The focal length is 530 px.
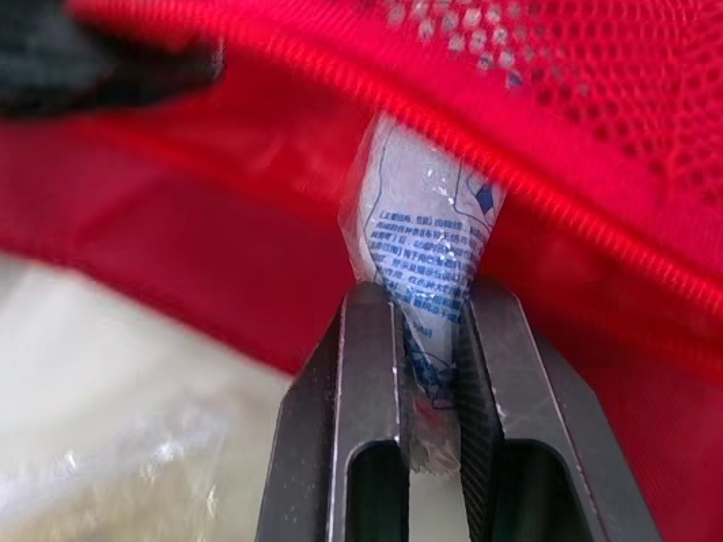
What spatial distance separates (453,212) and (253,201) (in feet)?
0.197

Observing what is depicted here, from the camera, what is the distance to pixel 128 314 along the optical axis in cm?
12.6

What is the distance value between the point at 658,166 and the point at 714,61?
2.9 cm

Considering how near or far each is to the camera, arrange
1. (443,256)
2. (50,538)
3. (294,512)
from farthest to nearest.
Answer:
(50,538)
(443,256)
(294,512)

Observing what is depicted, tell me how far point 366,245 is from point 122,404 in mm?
77

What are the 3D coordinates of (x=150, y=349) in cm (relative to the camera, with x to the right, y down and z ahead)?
(-5.0, 1.8, 12.4)

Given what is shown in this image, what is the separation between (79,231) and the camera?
0.129m

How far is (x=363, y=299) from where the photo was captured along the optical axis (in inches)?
3.10

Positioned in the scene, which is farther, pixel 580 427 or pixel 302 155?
pixel 302 155

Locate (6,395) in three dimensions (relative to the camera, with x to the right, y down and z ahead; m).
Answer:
(-0.086, 0.030, 0.127)

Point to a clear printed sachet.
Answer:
(419, 226)

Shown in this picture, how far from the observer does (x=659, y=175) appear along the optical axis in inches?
3.43

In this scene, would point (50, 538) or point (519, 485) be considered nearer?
point (519, 485)

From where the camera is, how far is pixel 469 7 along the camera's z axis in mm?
89

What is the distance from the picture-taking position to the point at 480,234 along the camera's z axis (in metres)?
0.079

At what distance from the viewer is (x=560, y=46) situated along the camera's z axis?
0.288 ft

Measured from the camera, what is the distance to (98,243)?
0.128 meters

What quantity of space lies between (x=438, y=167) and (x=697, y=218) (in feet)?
0.145
